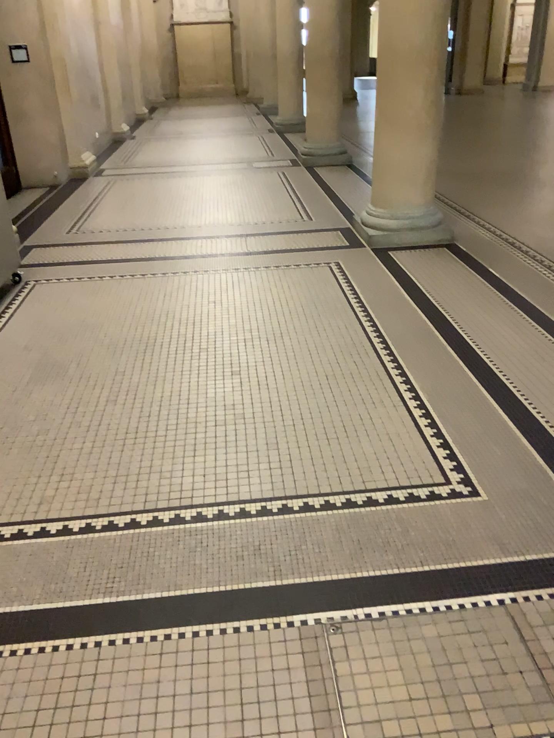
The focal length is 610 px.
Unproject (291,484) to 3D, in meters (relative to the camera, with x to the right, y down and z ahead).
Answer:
(0.06, 0.48, 2.37)

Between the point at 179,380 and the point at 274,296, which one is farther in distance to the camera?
the point at 274,296

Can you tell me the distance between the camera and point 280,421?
278 centimetres

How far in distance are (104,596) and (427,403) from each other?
165 centimetres

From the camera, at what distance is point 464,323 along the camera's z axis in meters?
3.64

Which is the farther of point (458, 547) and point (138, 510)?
point (138, 510)

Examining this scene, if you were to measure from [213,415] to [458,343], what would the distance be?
57.5 inches

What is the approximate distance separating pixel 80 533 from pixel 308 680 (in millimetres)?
976

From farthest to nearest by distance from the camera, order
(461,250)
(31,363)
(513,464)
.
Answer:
(461,250) → (31,363) → (513,464)

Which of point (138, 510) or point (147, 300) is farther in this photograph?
point (147, 300)

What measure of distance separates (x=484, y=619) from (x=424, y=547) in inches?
12.3

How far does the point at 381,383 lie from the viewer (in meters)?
3.04

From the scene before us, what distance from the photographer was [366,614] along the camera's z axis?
5.91 feet

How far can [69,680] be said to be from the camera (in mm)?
1648

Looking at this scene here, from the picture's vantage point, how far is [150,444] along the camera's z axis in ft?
8.69

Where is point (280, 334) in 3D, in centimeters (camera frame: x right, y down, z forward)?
(2, -16, 361)

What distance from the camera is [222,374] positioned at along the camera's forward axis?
319 centimetres

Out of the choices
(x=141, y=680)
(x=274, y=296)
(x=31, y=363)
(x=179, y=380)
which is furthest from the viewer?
(x=274, y=296)

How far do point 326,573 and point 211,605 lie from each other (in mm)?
377

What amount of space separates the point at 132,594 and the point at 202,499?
1.58 feet

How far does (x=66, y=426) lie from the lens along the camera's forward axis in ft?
9.20

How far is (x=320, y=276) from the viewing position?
4.48m

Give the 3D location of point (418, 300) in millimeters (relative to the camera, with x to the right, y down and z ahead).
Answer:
(934, -401, 4008)
